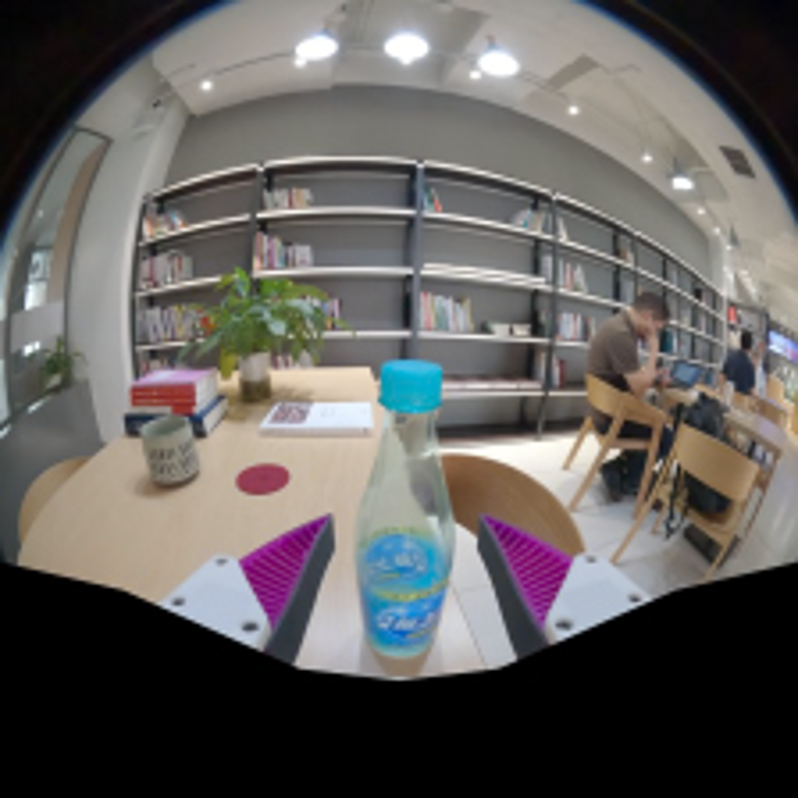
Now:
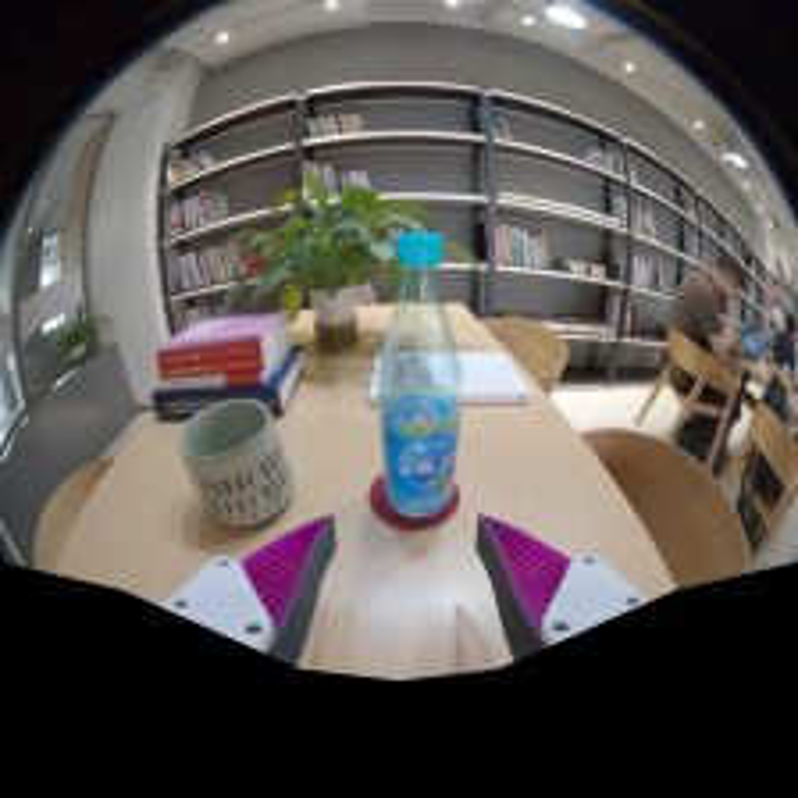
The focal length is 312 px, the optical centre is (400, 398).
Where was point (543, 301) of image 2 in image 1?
[470, 363]
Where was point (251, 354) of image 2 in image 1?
[189, 394]
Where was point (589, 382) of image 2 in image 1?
[519, 436]
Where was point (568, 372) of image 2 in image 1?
[498, 428]
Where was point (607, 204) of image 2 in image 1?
[536, 265]
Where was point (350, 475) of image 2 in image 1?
[233, 467]
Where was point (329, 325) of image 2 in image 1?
[249, 381]
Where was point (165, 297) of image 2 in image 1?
[133, 346]
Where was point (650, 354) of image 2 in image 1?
[582, 404]
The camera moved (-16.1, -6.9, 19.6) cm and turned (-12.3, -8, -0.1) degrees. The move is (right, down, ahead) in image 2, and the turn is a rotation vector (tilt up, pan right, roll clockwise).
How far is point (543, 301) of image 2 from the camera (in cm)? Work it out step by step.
In image 1: (470, 363)
Lens distortion: too large to triangulate
Depth by eye ~ 207.4 cm
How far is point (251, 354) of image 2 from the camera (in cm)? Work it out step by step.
In image 1: (189, 394)
Lens distortion: too large to triangulate
Depth by eye ~ 39.2 cm
